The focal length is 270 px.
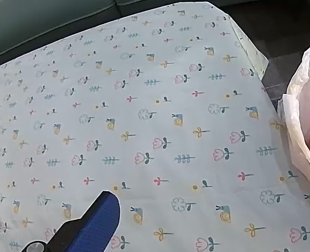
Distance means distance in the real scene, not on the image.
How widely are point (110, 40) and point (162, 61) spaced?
5.42 inches

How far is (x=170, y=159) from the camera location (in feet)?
1.06

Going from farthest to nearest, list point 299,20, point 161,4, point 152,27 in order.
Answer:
point 299,20 → point 161,4 → point 152,27

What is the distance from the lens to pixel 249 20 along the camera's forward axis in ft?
3.54

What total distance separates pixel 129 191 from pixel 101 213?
0.22 metres

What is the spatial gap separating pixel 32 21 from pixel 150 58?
2.244 ft

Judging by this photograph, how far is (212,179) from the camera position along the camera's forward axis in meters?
0.29

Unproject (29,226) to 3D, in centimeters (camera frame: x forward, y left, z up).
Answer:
(32.4, 18.0, -13.5)

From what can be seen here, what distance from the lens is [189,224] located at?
275mm

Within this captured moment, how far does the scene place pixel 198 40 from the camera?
0.43 metres

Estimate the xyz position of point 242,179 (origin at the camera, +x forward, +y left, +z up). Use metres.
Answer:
(0.284, -0.096, -0.060)

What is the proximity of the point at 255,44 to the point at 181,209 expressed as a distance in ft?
2.97

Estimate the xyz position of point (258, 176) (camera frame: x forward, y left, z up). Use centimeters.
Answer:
(27.9, -11.3, -5.8)

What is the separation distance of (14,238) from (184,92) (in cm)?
32.7

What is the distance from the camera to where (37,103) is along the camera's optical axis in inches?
17.93

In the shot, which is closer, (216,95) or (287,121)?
(287,121)

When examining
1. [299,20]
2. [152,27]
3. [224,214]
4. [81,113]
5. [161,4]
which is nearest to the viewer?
[224,214]

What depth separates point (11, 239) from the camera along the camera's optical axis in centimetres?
32.0

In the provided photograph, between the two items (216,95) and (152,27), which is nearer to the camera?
(216,95)

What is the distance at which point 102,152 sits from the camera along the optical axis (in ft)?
1.17

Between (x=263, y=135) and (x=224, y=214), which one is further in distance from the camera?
(x=263, y=135)

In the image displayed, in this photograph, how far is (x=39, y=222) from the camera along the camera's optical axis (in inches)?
12.76

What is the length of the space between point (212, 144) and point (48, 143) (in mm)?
250
